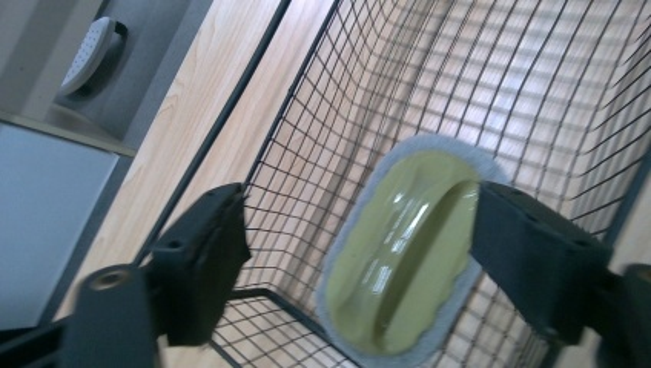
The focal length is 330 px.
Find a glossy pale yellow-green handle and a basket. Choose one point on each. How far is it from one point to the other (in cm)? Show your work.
Glossy pale yellow-green handle: at (401, 262), depth: about 16.7 cm
Basket: at (516, 77), depth: about 20.1 cm
Difference in the image plane: about 13.0 cm
Depth difference = 20.1 - 16.7 = 3.4 cm
Straight-line distance = sqrt(difference in the image plane^2 + depth difference^2) = sqrt(13.0^2 + 3.4^2) = 13.4 cm
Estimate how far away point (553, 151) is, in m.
0.185
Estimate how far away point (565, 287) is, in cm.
7.0
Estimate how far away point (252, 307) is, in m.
0.249
